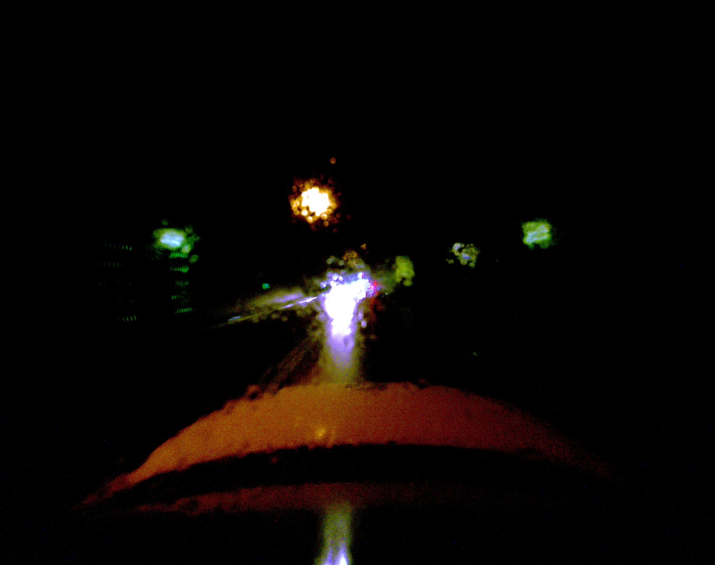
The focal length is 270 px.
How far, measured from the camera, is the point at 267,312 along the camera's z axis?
13.9m

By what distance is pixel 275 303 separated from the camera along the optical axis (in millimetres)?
18804

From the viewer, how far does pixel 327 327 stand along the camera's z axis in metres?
9.27

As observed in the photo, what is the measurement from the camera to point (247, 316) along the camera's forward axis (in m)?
12.0

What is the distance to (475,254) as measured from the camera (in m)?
13.4

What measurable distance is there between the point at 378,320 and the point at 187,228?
1009 inches

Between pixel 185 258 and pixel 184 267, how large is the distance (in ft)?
1.73

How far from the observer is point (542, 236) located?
8811mm

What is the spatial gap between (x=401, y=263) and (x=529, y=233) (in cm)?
2425

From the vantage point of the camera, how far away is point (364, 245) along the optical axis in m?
33.3

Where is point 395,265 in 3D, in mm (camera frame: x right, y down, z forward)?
(4045, -1908, 33290)

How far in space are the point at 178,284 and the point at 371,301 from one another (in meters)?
23.7

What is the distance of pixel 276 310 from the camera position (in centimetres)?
1514

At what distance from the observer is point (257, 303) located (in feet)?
53.3

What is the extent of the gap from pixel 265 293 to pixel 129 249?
32.5ft

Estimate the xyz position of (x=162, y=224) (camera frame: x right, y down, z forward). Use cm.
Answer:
(-650, -181, 869)

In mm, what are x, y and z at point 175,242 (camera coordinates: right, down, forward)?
(-6263, -1252, 8933)
